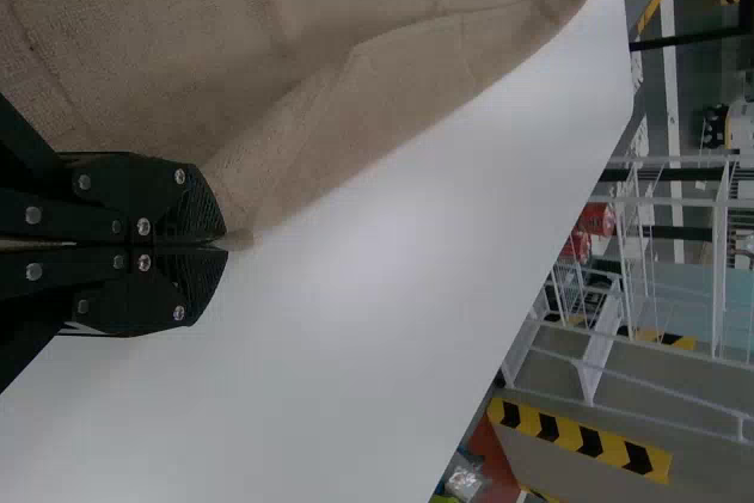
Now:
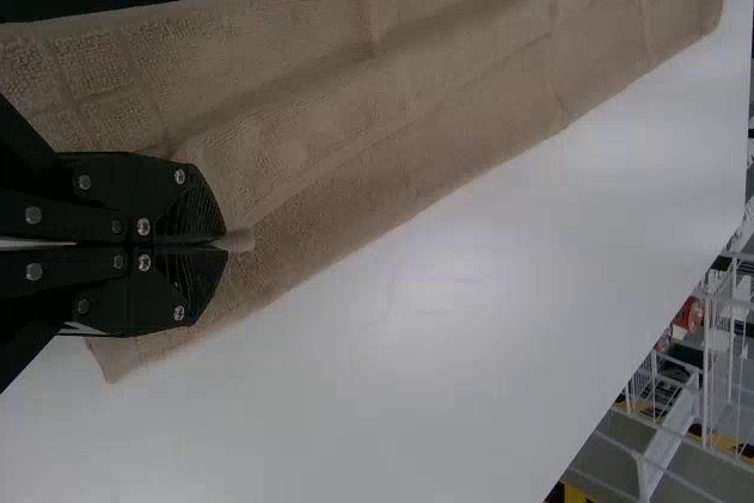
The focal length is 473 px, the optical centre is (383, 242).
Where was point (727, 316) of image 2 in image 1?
[635, 222]
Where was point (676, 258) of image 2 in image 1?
[579, 145]
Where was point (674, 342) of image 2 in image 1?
[594, 258]
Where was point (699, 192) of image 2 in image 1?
[591, 81]
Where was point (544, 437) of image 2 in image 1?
[480, 322]
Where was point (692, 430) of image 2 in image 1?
[620, 332]
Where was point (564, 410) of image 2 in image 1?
[496, 294]
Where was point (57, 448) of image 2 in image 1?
out of view
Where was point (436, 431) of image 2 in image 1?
[368, 317]
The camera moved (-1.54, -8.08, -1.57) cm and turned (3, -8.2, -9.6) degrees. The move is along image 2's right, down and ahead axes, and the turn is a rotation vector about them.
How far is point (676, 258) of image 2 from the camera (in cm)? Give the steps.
In image 1: (579, 145)
Lens distortion: small
Without the rotation = (579, 145) rotated by (-3, 8.2, 9.6) degrees = (674, 206)
Disparity in y = 206 − 258 = -52 px
Pixels from centre = 206 − 242 = -36 px
Depth = (focal length × move down − pixels from centre × move ahead) / disparity = (473 × (-8.08) − (-36) × (-1.57)) / (-52) = (-3821.84 − 56.52) / (-52) = -3878.36 / (-52) = 74.6 cm
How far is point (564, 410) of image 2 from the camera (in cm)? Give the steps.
In image 1: (496, 294)
Lens distortion: small
Without the rotation = (496, 294) rotated by (-3, 8.2, 9.6) degrees = (558, 347)
Disparity in y = 347 − 410 = -63 px
Pixels from centre = 347 − 242 = 105 px
Depth = (focal length × move down − pixels from centre × move ahead) / disparity = (473 × (-8.08) − 105 × (-1.57)) / (-63) = (-3821.84 − (-164.85)) / (-63) = -3656.99 / (-63) = 58.0 cm
